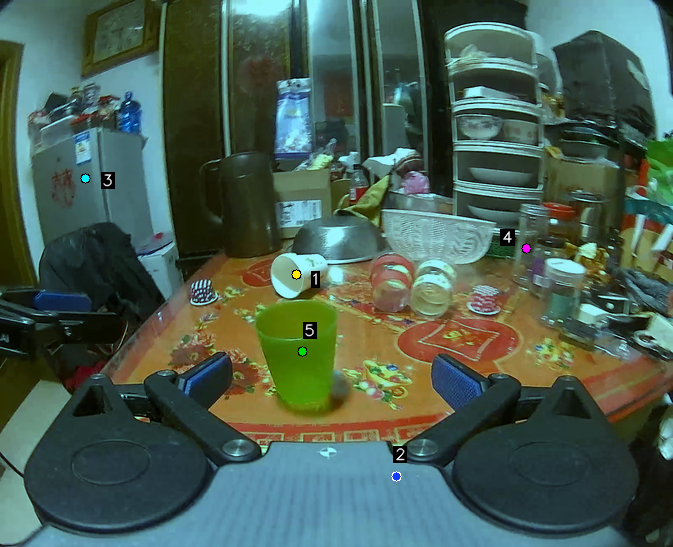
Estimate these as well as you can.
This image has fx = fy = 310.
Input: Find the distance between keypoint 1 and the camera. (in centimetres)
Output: 48.1 centimetres
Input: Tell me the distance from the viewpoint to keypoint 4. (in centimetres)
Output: 47.8 centimetres
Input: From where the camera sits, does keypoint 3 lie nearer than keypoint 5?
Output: No
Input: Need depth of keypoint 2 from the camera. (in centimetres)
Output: 4.8 centimetres
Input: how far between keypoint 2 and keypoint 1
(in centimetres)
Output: 44.0 centimetres
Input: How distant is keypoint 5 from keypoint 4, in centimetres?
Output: 45.2 centimetres
